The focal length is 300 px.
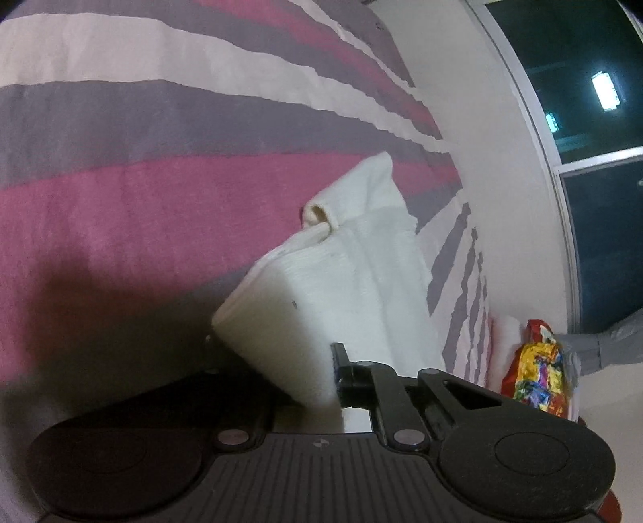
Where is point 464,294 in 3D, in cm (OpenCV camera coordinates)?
(31.4, 3.3, 61.1)

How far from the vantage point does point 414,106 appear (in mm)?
765

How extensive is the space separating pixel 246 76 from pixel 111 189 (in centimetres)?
13.4

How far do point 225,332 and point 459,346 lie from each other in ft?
1.527

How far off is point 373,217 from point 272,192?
0.096 m

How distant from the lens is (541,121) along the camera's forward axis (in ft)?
2.754

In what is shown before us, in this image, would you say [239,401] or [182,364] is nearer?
[239,401]

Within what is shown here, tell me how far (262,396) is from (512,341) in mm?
1061

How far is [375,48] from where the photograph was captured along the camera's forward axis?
0.577m

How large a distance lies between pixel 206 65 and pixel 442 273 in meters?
0.431

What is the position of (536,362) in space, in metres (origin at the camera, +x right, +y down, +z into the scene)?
(0.663, 0.257, 0.732)

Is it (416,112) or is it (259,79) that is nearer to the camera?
(259,79)

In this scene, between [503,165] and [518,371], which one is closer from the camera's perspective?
[518,371]

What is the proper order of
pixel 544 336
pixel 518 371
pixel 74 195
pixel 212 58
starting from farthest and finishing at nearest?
1. pixel 544 336
2. pixel 518 371
3. pixel 212 58
4. pixel 74 195

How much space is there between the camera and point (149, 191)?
3.95 inches

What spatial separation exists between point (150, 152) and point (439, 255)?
45.3 cm

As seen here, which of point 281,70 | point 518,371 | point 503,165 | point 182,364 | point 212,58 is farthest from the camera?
point 503,165

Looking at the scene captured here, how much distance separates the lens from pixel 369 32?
23.41 inches

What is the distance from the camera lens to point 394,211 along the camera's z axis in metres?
0.266

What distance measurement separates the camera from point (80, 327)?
0.071 m

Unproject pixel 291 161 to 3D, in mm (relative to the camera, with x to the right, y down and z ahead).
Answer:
(-20, -77, 185)

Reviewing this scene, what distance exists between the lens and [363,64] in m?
0.430

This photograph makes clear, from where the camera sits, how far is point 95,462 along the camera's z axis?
0.040 m
